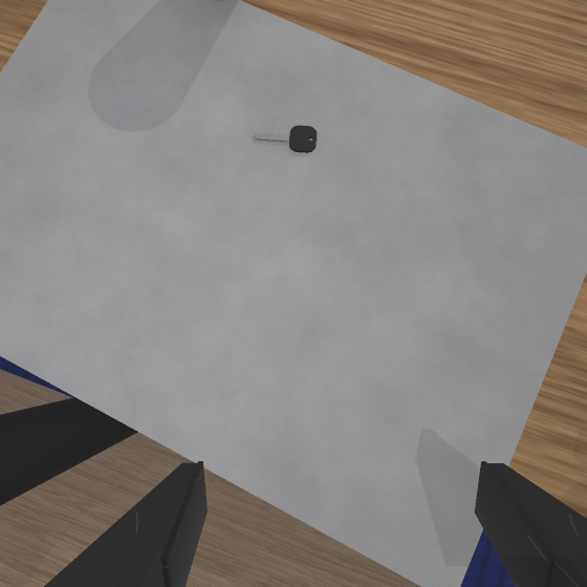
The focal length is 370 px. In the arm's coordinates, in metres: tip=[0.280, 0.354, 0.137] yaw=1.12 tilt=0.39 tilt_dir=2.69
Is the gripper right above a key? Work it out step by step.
Key: at (294, 138)
Spot straight below the gripper: (313, 391)
Gap right in the image ≈ -0.014 m
Gap up in the image ≈ 0.220 m
Image right, in the arm's axes = (cos(yaw), sin(yaw)) = (cos(1.12), sin(1.12)) = (0.436, 0.900)
Image up, in the arm's axes = (-sin(yaw), cos(yaw)) = (-0.900, 0.436)
Move = gap right × image right + gap up × image up = -0.014 × (0.436, 0.900) + 0.220 × (-0.900, 0.436) = (-0.204, 0.083) m
Goal = tip + move = (0.280, 0.354) + (-0.204, 0.083) = (0.076, 0.437) m
Distance to move = √((-0.204)² + 0.083²) = 0.220 m
Lined up (within 0.02 m)? 0.220 ≥ 0.02, so no
